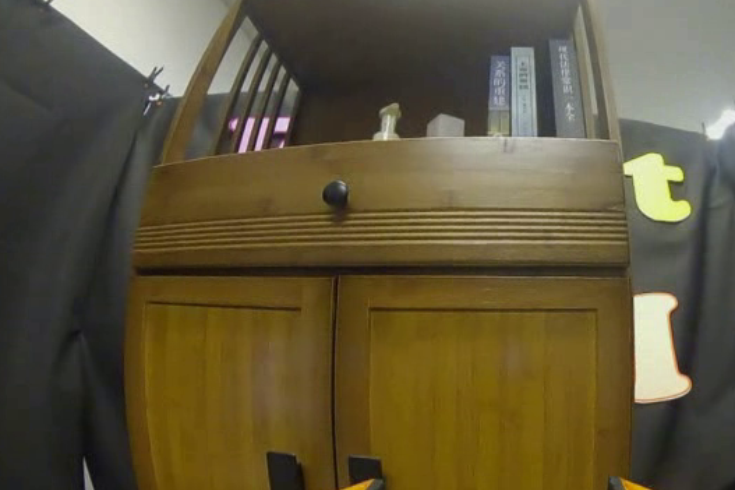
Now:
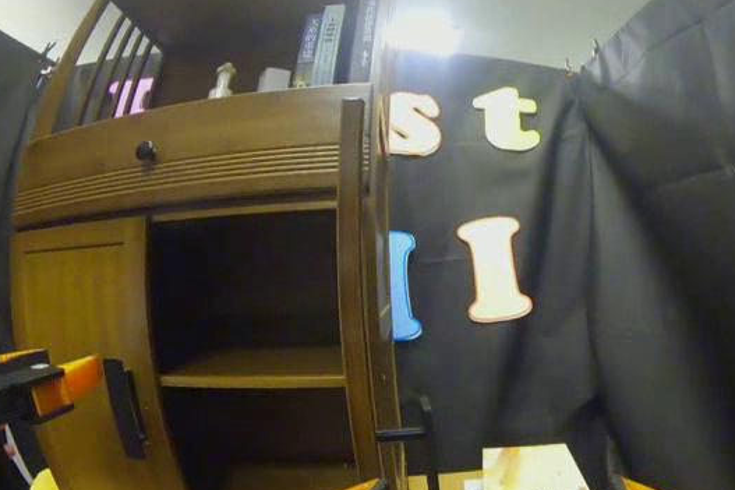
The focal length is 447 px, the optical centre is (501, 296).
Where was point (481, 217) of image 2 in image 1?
[641, 292]
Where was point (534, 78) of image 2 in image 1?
[674, 143]
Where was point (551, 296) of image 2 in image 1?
[706, 375]
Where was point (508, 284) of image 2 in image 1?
[666, 363]
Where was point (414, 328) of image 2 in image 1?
hidden
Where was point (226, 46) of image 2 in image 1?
[379, 85]
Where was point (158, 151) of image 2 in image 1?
[351, 196]
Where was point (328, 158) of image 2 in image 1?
[582, 225]
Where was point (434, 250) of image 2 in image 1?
hidden
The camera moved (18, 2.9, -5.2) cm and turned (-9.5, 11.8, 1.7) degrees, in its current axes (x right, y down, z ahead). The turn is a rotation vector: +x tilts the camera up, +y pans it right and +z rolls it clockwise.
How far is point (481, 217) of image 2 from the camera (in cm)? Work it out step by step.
In image 1: (641, 292)
Lens distortion: too large to triangulate
Depth by eye ≈ 128.1 cm
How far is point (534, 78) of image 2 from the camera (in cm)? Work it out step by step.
In image 1: (674, 143)
Lens distortion: too large to triangulate
Depth by eye ≈ 139.5 cm
